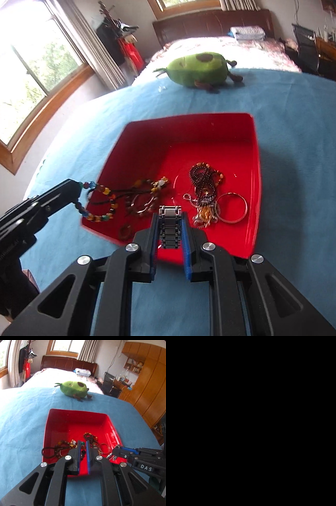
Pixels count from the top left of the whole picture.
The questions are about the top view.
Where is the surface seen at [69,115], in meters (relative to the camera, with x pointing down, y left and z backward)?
(-0.564, 1.023, -1.374)

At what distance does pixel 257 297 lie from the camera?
0.041 m

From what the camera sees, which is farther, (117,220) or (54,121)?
(54,121)

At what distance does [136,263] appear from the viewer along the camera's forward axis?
0.222ft

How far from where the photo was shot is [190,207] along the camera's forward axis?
24.6 centimetres

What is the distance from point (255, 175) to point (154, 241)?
0.182 meters

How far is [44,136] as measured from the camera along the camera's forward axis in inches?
44.81

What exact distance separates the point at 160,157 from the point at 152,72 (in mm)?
303

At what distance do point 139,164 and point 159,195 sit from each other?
94mm

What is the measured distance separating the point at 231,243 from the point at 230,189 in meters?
0.085

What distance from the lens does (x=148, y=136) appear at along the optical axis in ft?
1.125

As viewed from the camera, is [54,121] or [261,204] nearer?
[261,204]

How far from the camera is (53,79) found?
1.193m

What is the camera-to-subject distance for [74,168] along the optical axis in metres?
0.438

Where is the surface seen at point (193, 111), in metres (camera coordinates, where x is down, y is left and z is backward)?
(-0.141, -0.062, -0.373)

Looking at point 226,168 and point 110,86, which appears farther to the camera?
point 110,86

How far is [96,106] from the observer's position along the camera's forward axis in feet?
2.176
